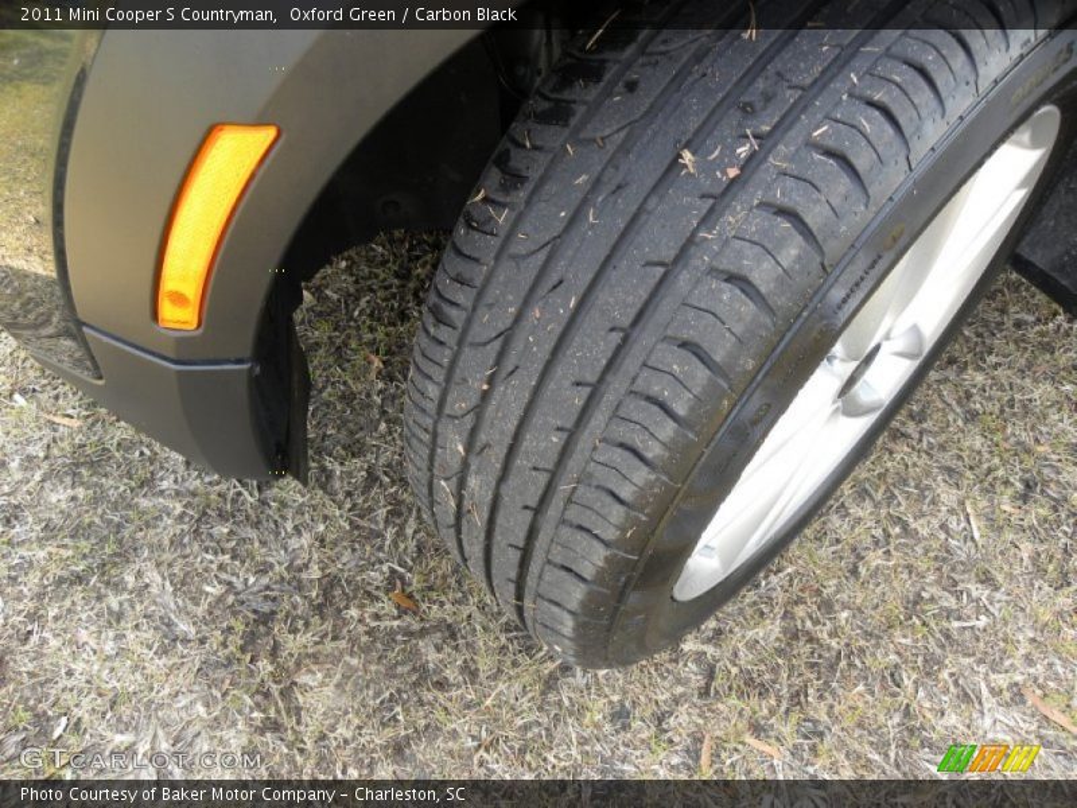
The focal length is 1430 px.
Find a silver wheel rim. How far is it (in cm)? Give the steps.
Pixel: (871, 360)
Edge pixels: (689, 598), (1057, 109)
Size in pixels = √((1057 − 689)² + (598 − 109)²) = 612 px
Real size ≈ 47.5 cm
Depth = focal length × real size ÷ size in pixels = 1430 × 47.5 ÷ 612 = 111.0 cm
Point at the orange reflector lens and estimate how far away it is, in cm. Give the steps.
Pixel: (206, 218)
Edge pixels: (163, 326), (241, 127)
Size in pixels = √((241 − 163)² + (326 − 127)²) = 214 px
Real size ≈ 12.5 cm
Depth = focal length × real size ÷ size in pixels = 1430 × 12.5 ÷ 214 = 83.5 cm
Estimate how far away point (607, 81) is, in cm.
88.2
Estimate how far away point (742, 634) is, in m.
1.205
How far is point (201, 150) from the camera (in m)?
0.810
